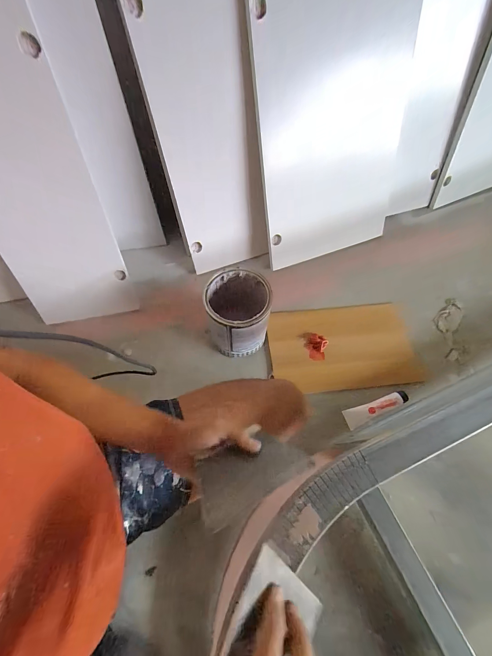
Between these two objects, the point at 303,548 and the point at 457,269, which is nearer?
the point at 303,548

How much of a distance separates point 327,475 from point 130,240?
98.5 cm

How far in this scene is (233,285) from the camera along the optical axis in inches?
27.14

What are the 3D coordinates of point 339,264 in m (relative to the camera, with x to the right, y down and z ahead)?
(0.315, -0.213, 0.926)

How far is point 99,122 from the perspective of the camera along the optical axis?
779 millimetres

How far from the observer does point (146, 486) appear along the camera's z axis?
0.386 metres

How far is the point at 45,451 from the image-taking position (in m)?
0.265

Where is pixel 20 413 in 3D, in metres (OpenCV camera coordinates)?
(-0.209, 0.079, 0.242)

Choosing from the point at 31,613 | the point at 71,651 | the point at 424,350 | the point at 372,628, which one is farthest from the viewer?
the point at 424,350

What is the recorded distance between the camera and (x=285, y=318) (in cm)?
82.5

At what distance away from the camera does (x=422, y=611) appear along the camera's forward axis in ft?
1.731

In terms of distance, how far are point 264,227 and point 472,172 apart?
883 millimetres

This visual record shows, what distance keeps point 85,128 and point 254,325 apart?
0.812 m

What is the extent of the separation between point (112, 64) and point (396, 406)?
104.6 cm

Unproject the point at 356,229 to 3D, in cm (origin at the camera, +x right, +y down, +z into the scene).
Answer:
(38.4, -34.3, 96.3)

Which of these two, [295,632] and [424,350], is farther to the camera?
[424,350]

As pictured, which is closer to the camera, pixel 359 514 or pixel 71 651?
pixel 71 651

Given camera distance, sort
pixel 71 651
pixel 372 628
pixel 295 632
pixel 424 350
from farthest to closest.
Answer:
1. pixel 424 350
2. pixel 372 628
3. pixel 71 651
4. pixel 295 632

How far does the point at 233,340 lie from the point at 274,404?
0.234 meters

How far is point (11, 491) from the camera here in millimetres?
234

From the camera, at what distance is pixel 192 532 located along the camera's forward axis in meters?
0.574

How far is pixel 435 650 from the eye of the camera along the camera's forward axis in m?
0.505

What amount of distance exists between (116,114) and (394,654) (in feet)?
4.494
